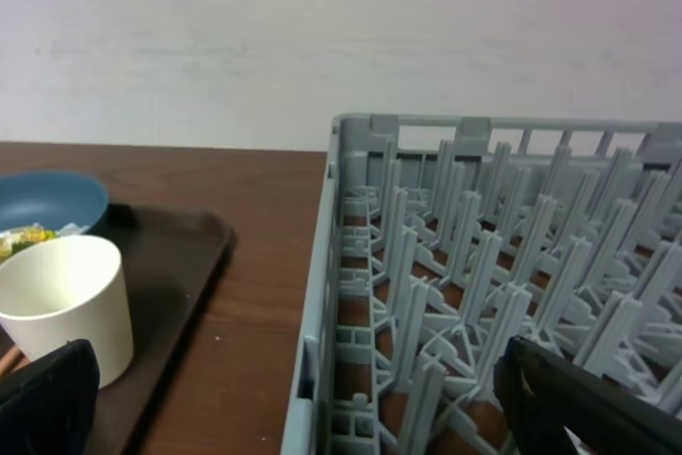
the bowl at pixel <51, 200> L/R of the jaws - Left.
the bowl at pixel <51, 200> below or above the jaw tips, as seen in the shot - Above.
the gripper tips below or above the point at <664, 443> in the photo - Above.
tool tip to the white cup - 23.8 cm.
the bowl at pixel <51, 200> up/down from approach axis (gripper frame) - 8.6 cm down.
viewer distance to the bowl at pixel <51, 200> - 43.8 cm.
